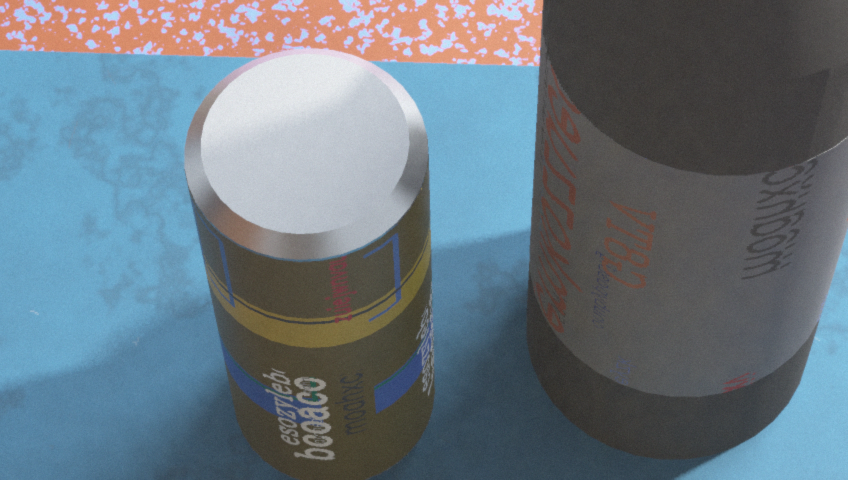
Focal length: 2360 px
- How far would I have to move to get from the can at pixel (318, 259) to the surface at (777, 416) in a straight line in mm? Leave out the unit.
= 173
- how far away is the surface at (776, 294) from the surface at (591, 30)
(Unit: mm) Leave out the unit.
= 105
- Who's farther from the camera here, the surface at (591, 30) or the surface at (646, 367)?
= surface at (646, 367)
